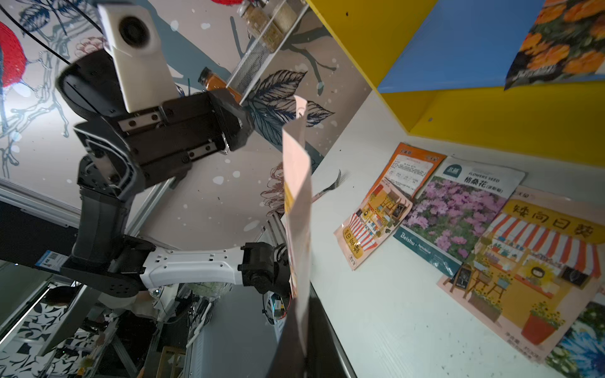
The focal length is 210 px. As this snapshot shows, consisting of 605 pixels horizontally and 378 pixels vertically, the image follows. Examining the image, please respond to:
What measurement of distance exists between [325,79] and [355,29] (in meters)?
0.367

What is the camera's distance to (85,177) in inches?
11.09

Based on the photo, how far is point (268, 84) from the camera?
679 millimetres

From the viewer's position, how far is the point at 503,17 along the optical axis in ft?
0.889

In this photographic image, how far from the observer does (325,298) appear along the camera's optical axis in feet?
1.468

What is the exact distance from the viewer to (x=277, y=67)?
0.671m

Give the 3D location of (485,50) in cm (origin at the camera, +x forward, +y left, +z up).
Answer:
(26.9, -23.1, 16.1)

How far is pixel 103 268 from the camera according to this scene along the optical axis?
0.386 meters

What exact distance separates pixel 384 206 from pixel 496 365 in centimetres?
25.7

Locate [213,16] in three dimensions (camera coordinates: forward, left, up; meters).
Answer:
(0.578, 0.245, 0.434)

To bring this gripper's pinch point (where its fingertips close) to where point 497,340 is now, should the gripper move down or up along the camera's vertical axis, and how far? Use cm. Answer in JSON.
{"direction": "down", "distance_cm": 11.4}

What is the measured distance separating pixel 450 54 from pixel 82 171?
21.02 inches

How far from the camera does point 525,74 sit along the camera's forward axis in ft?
0.697

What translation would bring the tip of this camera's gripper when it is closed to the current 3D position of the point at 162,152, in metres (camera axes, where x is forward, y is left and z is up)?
(0.129, 0.149, 0.084)

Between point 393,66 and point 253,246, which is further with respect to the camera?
point 253,246

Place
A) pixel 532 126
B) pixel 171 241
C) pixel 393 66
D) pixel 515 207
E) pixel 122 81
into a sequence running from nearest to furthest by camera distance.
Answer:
pixel 122 81
pixel 515 207
pixel 532 126
pixel 393 66
pixel 171 241

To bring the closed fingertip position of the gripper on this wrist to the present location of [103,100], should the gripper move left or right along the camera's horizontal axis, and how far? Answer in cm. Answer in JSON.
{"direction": "left", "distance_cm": 22.7}

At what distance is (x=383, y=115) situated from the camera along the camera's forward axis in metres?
0.605

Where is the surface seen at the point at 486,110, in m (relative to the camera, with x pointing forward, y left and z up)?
(0.377, -0.325, 0.127)

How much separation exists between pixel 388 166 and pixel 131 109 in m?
0.460

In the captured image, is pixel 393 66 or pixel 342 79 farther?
pixel 342 79

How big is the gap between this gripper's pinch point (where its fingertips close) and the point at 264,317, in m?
0.549

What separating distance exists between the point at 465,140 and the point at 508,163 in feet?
0.258

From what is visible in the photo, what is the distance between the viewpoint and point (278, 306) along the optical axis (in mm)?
513

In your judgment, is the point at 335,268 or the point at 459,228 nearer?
the point at 459,228

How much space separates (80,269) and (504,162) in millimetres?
713

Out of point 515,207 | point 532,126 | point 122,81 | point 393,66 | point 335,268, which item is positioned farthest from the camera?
point 335,268
